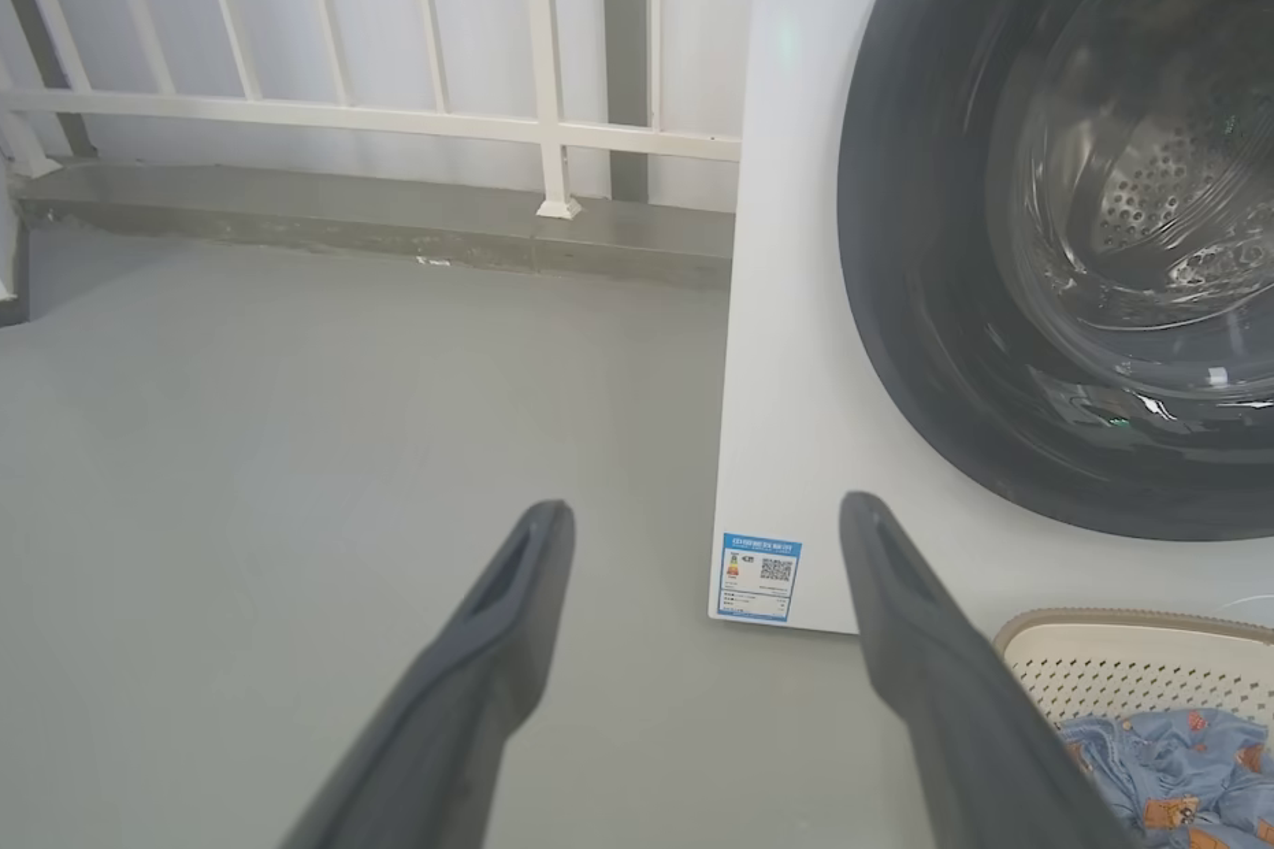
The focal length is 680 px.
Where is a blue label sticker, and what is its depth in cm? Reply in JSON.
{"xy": [760, 559], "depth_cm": 54.2}
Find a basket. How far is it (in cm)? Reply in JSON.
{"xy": [1106, 662], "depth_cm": 51.4}
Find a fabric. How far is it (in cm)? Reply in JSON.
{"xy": [1215, 805], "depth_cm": 45.9}
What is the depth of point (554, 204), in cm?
120.4
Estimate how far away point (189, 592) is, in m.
0.60
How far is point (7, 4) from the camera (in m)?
1.04
